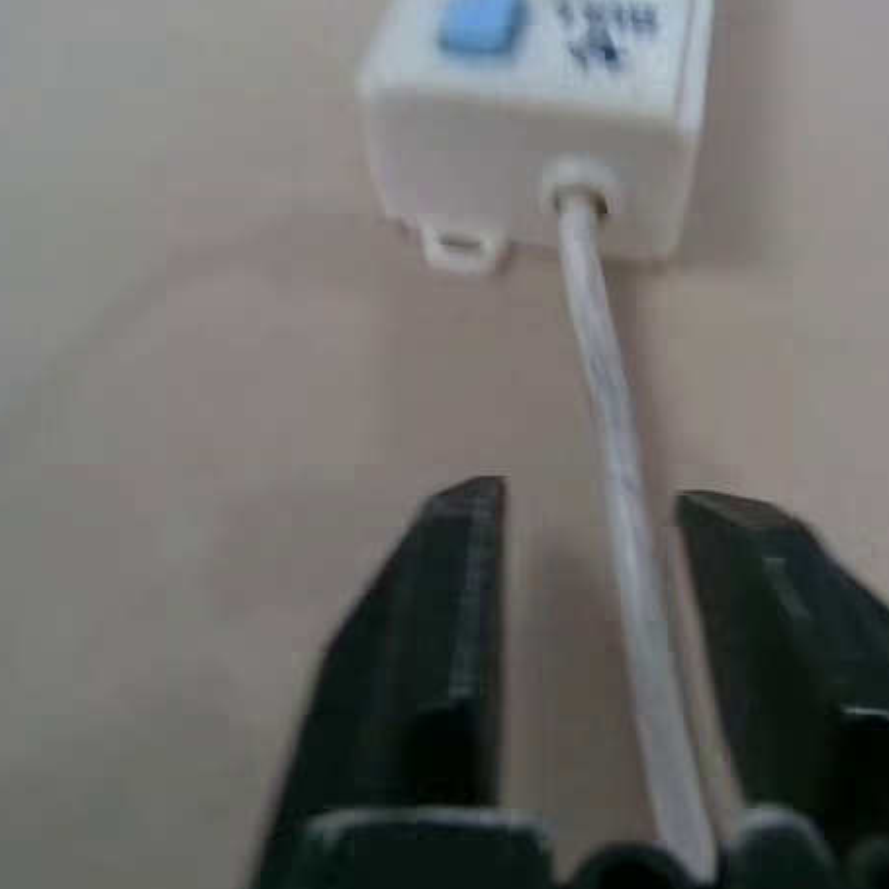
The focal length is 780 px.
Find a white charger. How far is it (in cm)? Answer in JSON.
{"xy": [523, 81], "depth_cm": 12.4}
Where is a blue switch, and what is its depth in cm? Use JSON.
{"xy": [484, 16], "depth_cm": 12.6}
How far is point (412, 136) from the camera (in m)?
0.13
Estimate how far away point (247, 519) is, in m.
0.13
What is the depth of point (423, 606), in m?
0.07
